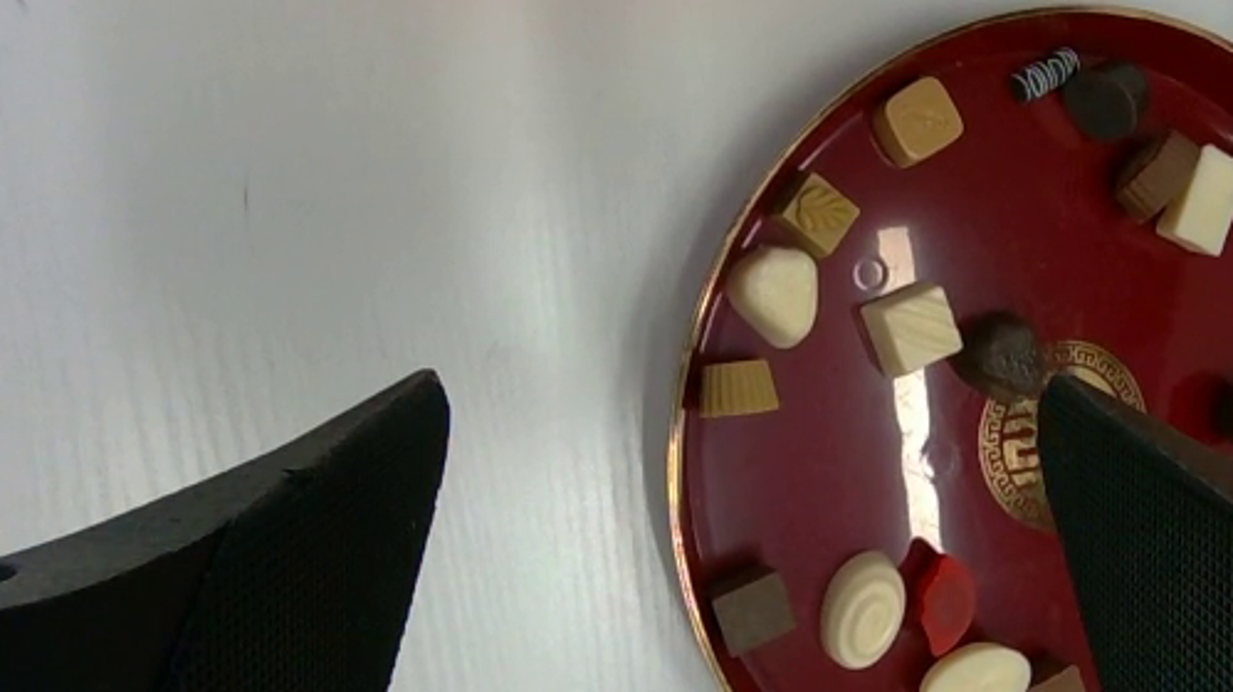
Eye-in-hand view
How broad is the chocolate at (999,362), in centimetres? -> I'd estimate 2.9 centimetres.
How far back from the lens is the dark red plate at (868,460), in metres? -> 0.332 metres from the camera.
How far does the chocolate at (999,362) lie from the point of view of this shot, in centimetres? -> It's roughly 33.2 centimetres from the lens.
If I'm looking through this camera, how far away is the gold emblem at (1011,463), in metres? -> Approximately 0.347 metres.
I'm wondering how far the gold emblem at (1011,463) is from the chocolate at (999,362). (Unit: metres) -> About 0.041 metres.
